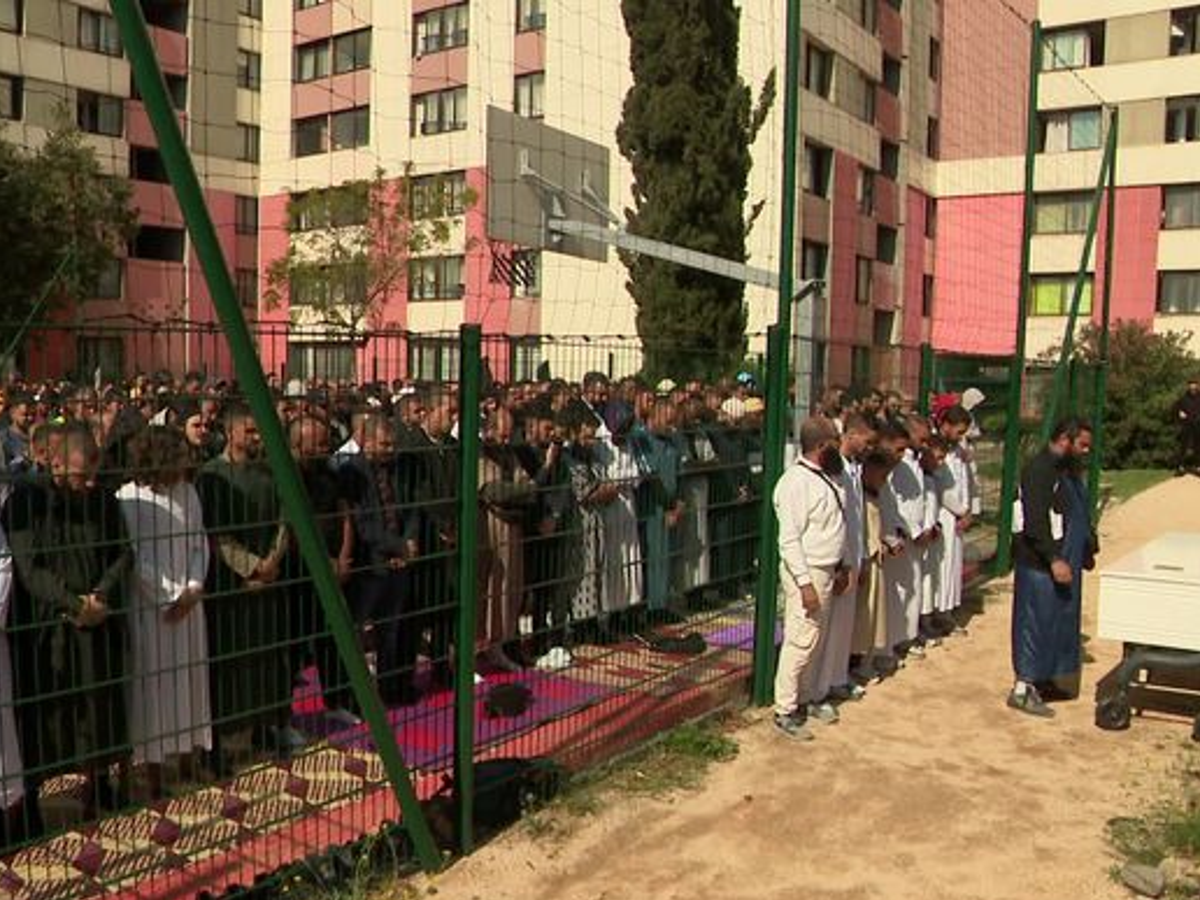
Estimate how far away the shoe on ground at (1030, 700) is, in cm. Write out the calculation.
Edges: (1008, 694), (1053, 711)
Actual size ≈ 27.8 cm
Apparent size = √((1053 − 1008)² + (711 − 694)²) = 48 px
Focal length ≈ 1210 px
Distance = focal length × actual size / apparent size = 1210 × 27.8 / 48 = 700.8 cm
